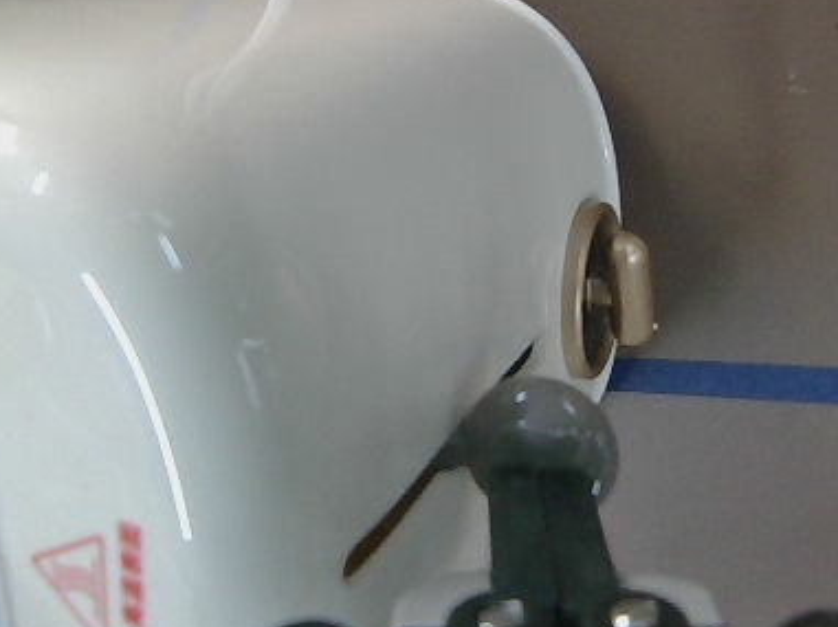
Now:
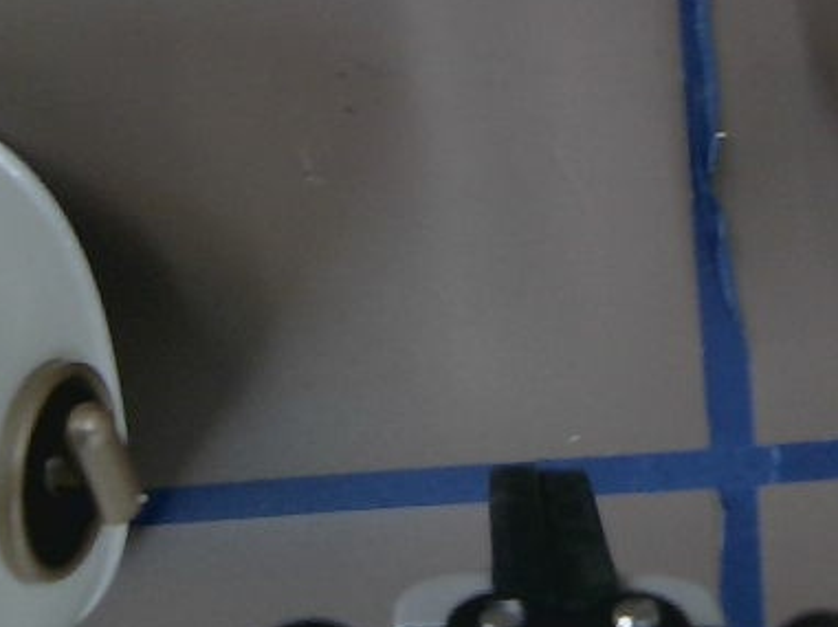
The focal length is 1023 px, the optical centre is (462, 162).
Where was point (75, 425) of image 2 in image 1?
[619, 247]
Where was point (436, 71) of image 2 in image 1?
out of view
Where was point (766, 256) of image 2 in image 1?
out of view
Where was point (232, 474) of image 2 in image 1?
[681, 353]
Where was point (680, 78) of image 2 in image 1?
out of view
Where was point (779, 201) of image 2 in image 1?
out of view
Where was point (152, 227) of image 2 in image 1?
[644, 123]
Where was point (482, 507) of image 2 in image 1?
out of view
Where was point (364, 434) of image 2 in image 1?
[812, 330]
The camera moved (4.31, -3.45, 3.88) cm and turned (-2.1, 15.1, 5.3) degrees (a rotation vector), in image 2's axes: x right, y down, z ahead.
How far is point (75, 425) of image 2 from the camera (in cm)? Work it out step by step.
Match in image 1: (619, 247)
Lens distortion: small
Without the rotation = (619, 247) rotated by (2.1, -15.1, -5.3) degrees = (353, 207)
Shift in x = 353 - 75 = 278 px
Pixels from centre = 353 - 462 = -109 px
Depth = (focal length * move right - pixels from centre * move ahead) / shift = (1023 * 4.31 - (-109) * 3.88) / 278 = (4409.13 - (-422.92)) / 278 = 4832.05 / 278 = 17.4 cm
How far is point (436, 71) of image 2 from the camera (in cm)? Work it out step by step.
Match in image 1: out of view, so can't triangulate
Depth by eye ≈ 20.6 cm
